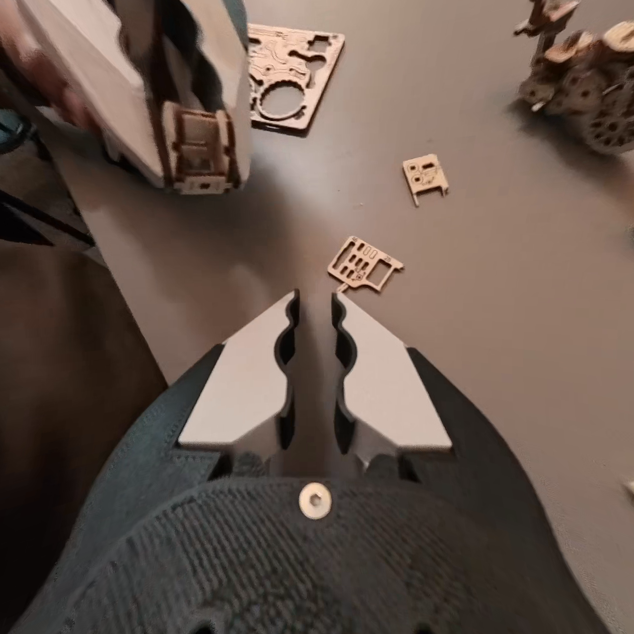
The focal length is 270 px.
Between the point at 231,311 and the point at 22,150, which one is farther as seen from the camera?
the point at 22,150

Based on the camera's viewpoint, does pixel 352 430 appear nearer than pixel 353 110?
Yes

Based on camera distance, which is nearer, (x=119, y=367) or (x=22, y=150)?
(x=119, y=367)

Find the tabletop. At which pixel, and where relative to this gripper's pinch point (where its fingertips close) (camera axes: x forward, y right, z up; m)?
(480, 291), offset (-0.001, 0.094, 0.000)

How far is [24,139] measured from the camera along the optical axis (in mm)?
1192

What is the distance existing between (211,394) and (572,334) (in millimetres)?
179

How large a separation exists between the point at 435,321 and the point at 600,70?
0.154m

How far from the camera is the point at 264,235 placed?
17.6cm

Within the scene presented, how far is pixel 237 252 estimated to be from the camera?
0.176m

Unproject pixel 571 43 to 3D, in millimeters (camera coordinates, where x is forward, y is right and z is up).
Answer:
(145, 138, 148)

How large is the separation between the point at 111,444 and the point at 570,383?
0.248 m

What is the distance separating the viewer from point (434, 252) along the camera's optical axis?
16.1 centimetres

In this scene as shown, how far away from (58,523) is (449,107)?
0.325 meters

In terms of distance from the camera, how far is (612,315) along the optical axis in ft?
0.462

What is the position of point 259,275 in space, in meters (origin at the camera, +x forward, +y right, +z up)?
(0.171, -0.037, 0.026)

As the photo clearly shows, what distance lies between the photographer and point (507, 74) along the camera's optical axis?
0.181 metres

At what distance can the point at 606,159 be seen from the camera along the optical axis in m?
0.160

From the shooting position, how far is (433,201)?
0.550 ft
